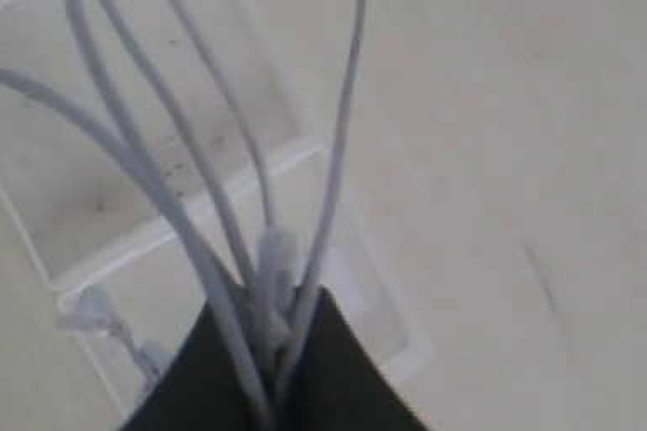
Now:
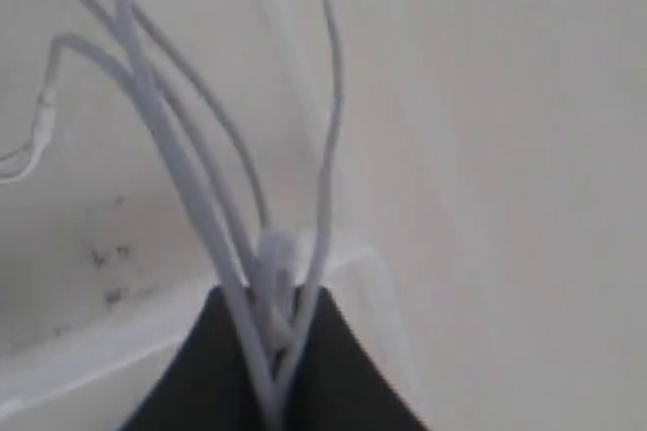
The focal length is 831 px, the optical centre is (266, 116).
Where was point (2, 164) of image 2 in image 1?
[103, 125]
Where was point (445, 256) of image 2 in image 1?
[372, 148]
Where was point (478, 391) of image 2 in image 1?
[404, 227]
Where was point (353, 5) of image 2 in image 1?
[294, 3]
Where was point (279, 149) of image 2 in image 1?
[262, 96]
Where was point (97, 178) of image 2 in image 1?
[157, 126]
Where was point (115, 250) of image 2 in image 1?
[174, 168]
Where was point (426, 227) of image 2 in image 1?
[358, 132]
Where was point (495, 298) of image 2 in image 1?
[407, 170]
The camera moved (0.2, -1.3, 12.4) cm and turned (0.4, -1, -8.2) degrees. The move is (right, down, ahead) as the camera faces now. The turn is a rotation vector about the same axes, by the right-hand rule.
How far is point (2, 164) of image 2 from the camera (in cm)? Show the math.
Same point in image 1: (103, 125)
Lens distortion: small
With the camera's turn undone = (103, 125) rotated by (-0.4, 1, 8.2) degrees = (118, 109)
Disparity in x = 118 − 2 = 116 px
Pixels from centre = 118 − 266 = -148 px
Depth = (focal length × move right − pixels from centre × move ahead) ÷ disparity = (831 × 0.2 − (-148) × 12.4) ÷ 116 = (166.2 − (-1835.2)) ÷ 116 = 2001.4 ÷ 116 = 17.3 cm
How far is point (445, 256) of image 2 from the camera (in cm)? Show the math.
Same point in image 1: (372, 148)
Lens distortion: small
With the camera's turn undone = (372, 148) rotated by (-0.4, 1, 8.2) degrees = (381, 170)
Disparity in y = 170 − 256 = -86 px
Pixels from centre = 170 − 116 = 54 px
Depth = (focal length × move down − pixels from centre × move ahead) ÷ disparity = (831 × (-1.3) − 54 × 12.4) ÷ (-86) = (-1080.3 − 669.6) ÷ (-86) = -1749.9 ÷ (-86) = 20.3 cm
